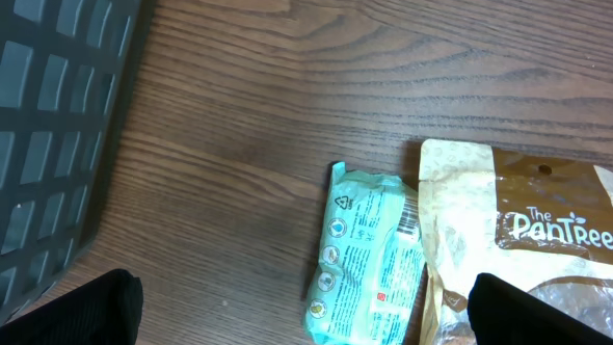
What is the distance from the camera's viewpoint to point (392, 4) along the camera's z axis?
23.5 cm

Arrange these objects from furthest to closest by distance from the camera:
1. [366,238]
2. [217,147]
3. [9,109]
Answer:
[217,147]
[366,238]
[9,109]

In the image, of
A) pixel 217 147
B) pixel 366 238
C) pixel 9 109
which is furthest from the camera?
pixel 217 147

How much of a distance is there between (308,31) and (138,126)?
14.5 cm

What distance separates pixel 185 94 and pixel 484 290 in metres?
0.229

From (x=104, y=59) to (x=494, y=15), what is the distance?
0.253m

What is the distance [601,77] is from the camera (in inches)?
9.18

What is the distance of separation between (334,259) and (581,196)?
0.499 ft

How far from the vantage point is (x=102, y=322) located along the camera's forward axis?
8.1 centimetres

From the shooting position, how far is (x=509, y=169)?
0.674ft

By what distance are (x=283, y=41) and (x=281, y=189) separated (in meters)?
0.108

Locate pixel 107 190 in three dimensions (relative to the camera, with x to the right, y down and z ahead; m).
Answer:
(-0.155, 0.014, 0.258)

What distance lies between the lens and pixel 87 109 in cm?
18.9

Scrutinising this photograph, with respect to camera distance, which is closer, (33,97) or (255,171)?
(33,97)

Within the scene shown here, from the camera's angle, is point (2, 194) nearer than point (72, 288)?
Yes

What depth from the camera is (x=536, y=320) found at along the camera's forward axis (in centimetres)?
7.0

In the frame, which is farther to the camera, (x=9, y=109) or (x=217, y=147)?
(x=217, y=147)

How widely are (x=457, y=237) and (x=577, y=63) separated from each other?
152 mm

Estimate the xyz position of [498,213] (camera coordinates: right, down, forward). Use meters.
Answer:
(0.111, 0.024, 0.197)

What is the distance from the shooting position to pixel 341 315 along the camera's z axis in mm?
226

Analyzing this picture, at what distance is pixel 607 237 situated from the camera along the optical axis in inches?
7.41

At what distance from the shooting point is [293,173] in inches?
9.86

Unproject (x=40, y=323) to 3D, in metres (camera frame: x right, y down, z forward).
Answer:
(-0.051, 0.029, 0.063)
